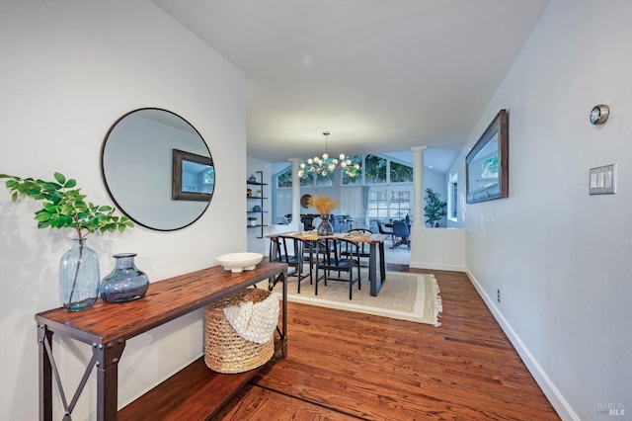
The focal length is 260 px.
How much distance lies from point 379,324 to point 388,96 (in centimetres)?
241

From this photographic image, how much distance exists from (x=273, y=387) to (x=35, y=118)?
73.1 inches

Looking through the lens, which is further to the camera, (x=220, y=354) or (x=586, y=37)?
(x=220, y=354)

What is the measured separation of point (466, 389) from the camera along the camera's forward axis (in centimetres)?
162

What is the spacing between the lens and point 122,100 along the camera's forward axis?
55.9 inches

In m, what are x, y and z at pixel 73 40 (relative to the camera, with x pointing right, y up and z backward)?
(-1.14, 0.80, -1.23)

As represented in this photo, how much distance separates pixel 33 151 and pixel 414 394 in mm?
2308

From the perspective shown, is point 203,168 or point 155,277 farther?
point 203,168

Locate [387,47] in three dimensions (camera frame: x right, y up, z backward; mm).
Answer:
(553, 1255, -2006)

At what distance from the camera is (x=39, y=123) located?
1111 mm

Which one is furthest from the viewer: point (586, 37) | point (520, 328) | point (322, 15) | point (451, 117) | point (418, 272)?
point (418, 272)

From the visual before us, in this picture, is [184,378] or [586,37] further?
[184,378]

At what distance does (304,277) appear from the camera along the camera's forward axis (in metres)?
3.75

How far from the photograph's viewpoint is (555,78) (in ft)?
4.93

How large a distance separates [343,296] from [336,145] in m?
2.99

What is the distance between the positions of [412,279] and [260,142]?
357 centimetres

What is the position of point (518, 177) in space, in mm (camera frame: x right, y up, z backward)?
(1605, 262, -2053)

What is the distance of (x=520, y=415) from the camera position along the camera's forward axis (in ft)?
4.65

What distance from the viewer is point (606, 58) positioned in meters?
1.09

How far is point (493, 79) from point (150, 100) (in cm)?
293

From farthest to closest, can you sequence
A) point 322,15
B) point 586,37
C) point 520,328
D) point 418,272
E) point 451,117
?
point 418,272, point 451,117, point 520,328, point 322,15, point 586,37

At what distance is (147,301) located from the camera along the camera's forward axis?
4.00ft

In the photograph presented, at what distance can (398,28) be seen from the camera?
5.85ft
